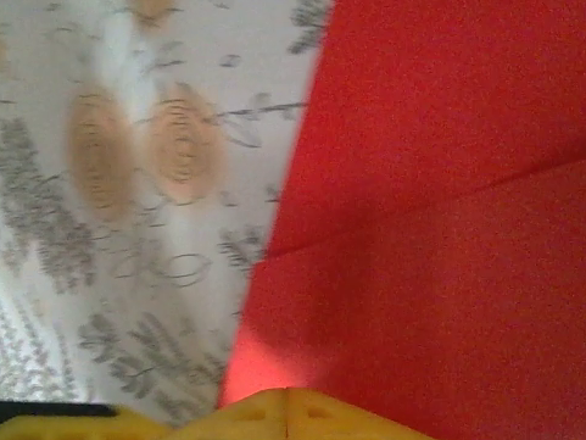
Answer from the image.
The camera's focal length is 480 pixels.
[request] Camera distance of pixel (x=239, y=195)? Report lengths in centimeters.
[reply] The depth is 10.6 centimetres.
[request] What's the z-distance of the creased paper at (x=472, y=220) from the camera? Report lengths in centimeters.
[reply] That's 7.2 centimetres.
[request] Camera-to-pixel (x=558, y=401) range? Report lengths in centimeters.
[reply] It's roughly 6.7 centimetres from the lens.
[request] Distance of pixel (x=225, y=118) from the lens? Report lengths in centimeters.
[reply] Somewhere near 10.5 centimetres.
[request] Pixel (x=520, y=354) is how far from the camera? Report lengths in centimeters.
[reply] 6.9 centimetres or so.
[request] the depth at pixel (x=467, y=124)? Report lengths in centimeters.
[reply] Approximately 7.1 centimetres.
